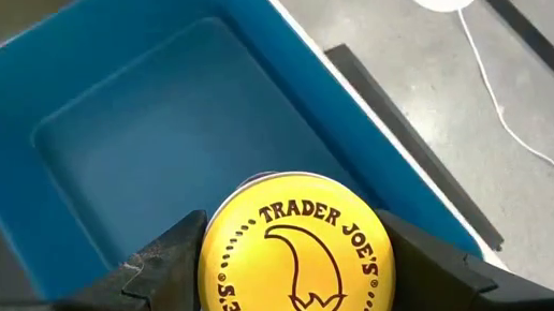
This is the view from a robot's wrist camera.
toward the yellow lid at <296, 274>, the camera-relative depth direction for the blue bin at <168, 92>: closer
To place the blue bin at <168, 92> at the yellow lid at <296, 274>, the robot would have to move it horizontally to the right in the image.
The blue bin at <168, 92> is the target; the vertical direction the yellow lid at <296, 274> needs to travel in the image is up.
